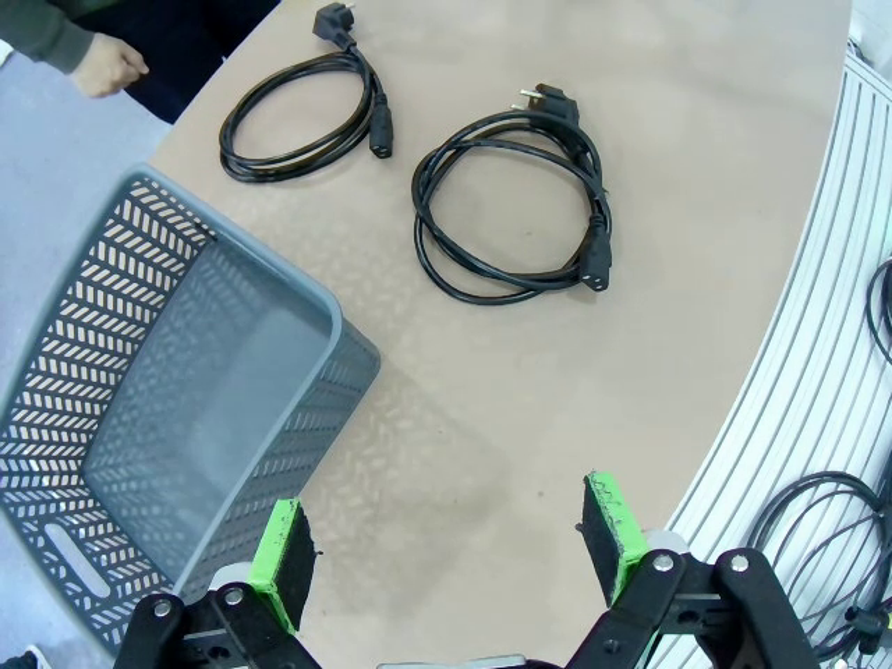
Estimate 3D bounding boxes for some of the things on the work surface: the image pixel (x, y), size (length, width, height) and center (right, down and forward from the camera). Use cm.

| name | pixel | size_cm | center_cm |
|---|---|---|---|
| black power cable | [549, 113] | [17.5, 15.0, 3.9] | [4.7, -11.1, 37.4] |

